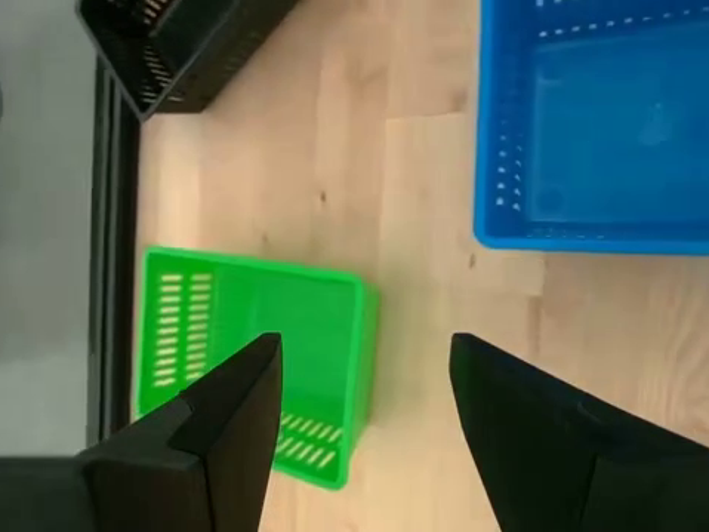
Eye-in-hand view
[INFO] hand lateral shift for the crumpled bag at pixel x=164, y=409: can't see any crumpled bag
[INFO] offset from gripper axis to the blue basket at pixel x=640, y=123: right: 14 centimetres, up: 4 centimetres
